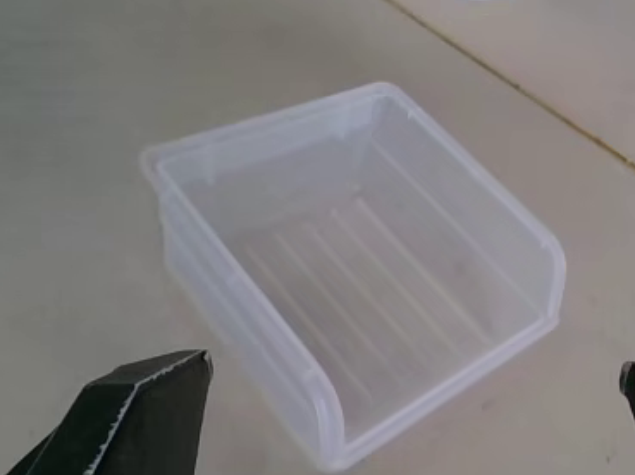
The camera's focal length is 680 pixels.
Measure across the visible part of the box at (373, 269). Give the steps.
Actual span ≈ 11.0 cm
Endpoints: (266, 114), (458, 392)
Span in the image = √((458 − 266)² + (392 − 114)²) = 338 px
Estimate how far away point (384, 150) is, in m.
0.26
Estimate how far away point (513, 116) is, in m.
0.34
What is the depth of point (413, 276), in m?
0.26
